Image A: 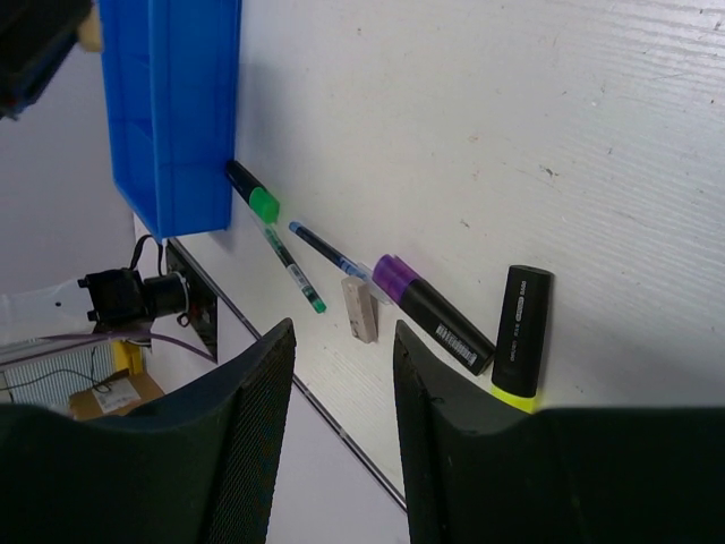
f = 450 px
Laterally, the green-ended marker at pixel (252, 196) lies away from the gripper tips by 110 millimeters to the left.
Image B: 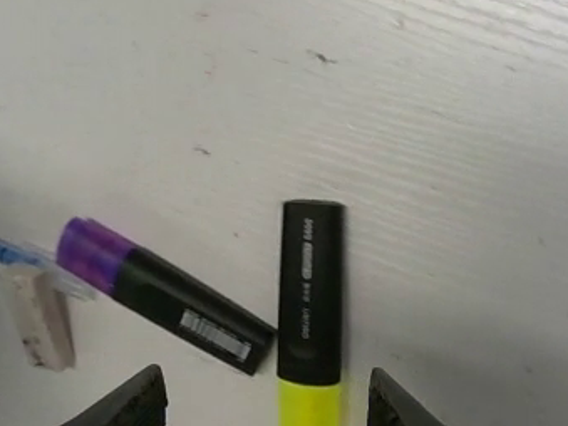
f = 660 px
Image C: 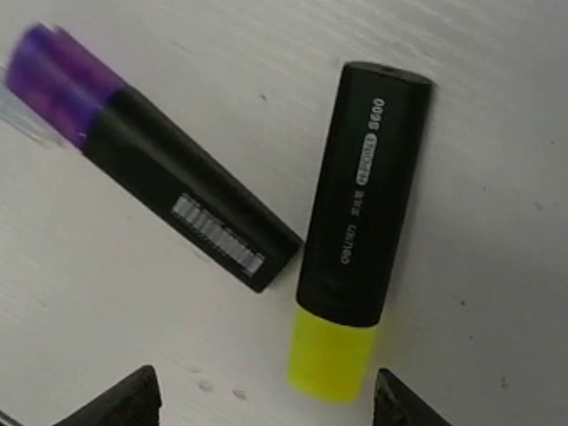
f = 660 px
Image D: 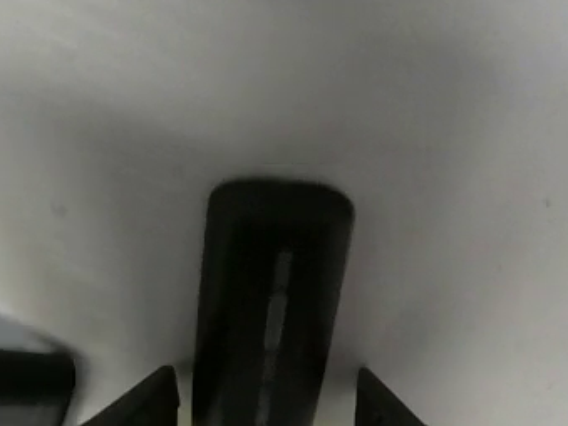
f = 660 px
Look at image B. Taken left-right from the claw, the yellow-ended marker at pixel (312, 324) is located 14 millimeters to the right.
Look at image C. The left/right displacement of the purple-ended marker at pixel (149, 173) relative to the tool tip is 38 millimeters to the left.
